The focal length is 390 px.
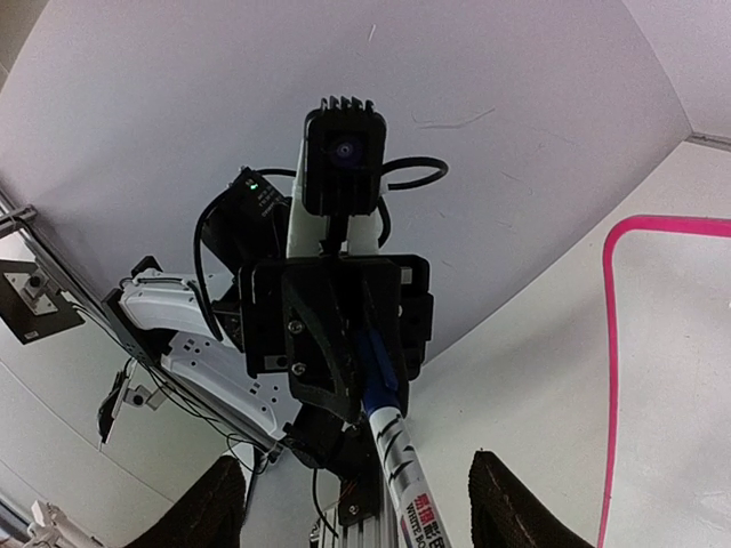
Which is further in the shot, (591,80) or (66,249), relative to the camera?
(66,249)

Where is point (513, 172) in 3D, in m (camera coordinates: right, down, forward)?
(0.242, -0.158, 0.564)

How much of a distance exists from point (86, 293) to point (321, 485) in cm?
56.8

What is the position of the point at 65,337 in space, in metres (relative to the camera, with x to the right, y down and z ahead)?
(-1.126, 0.241, 1.222)

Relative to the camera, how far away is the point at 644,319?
14.9cm

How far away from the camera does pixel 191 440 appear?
4.603ft

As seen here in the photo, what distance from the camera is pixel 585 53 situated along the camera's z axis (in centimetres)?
48.1

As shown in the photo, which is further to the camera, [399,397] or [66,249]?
[66,249]

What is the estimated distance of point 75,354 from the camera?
124.6 centimetres

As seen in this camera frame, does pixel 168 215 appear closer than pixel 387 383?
No

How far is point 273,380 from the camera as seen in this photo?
509 mm

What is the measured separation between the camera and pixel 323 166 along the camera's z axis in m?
0.175

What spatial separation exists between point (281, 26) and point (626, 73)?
555 millimetres

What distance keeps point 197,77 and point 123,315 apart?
0.369 m

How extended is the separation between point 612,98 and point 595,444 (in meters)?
0.523

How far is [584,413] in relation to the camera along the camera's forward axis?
1.180 feet

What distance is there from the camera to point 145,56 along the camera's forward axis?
498 millimetres

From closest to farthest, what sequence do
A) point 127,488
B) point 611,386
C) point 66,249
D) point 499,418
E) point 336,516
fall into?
point 611,386, point 499,418, point 336,516, point 66,249, point 127,488

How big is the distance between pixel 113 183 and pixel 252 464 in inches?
25.44

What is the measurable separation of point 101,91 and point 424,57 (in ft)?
1.735

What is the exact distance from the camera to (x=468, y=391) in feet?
1.763

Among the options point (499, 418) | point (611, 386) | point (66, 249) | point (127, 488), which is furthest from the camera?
point (127, 488)

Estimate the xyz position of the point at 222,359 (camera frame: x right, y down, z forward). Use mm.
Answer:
(-178, 110, 490)
